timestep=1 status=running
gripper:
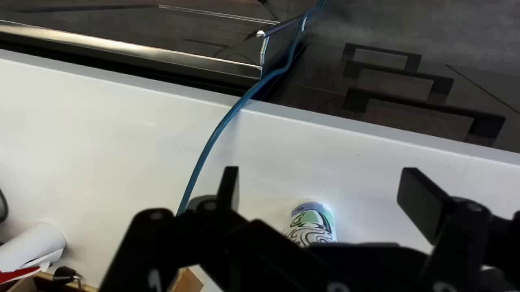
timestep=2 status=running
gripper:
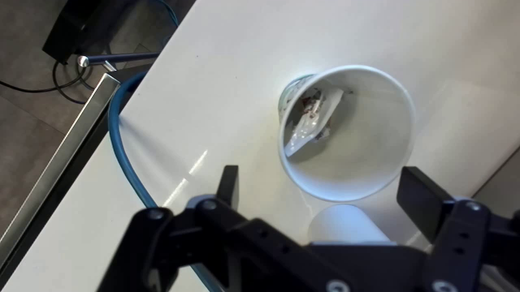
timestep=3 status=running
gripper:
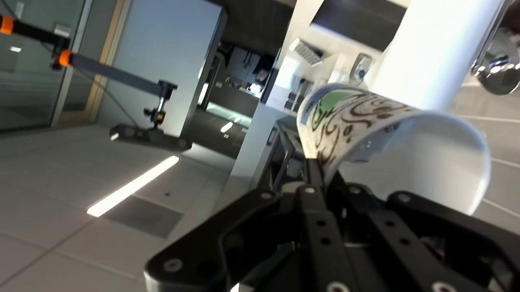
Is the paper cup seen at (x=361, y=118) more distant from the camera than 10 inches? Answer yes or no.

No

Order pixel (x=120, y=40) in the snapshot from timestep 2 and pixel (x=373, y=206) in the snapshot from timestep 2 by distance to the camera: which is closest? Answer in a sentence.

Of pixel (x=120, y=40) in the snapshot from timestep 2 and pixel (x=373, y=206) in the snapshot from timestep 2, the one in front from the camera's view is pixel (x=373, y=206) in the snapshot from timestep 2.

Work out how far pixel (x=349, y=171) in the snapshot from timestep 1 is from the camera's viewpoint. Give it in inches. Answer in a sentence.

The range from the camera to pixel (x=349, y=171) in the snapshot from timestep 1 is 14.8 inches.

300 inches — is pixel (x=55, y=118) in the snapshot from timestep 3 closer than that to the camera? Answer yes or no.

Yes

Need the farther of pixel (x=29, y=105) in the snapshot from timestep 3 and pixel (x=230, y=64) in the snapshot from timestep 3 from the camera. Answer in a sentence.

Measured from the camera, the farther of pixel (x=29, y=105) in the snapshot from timestep 3 and pixel (x=230, y=64) in the snapshot from timestep 3 is pixel (x=230, y=64) in the snapshot from timestep 3.

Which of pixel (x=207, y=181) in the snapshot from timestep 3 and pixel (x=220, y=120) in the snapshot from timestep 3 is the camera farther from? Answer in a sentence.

Of pixel (x=207, y=181) in the snapshot from timestep 3 and pixel (x=220, y=120) in the snapshot from timestep 3, the more remote from the camera is pixel (x=220, y=120) in the snapshot from timestep 3.

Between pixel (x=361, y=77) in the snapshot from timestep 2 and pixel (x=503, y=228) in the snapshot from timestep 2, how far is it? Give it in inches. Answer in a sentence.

The distance separating pixel (x=503, y=228) in the snapshot from timestep 2 and pixel (x=361, y=77) in the snapshot from timestep 2 is roughly 4.6 inches.

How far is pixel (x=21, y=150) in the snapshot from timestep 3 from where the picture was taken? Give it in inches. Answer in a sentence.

Pixel (x=21, y=150) in the snapshot from timestep 3 lies at roughly 117.5 inches from the camera.

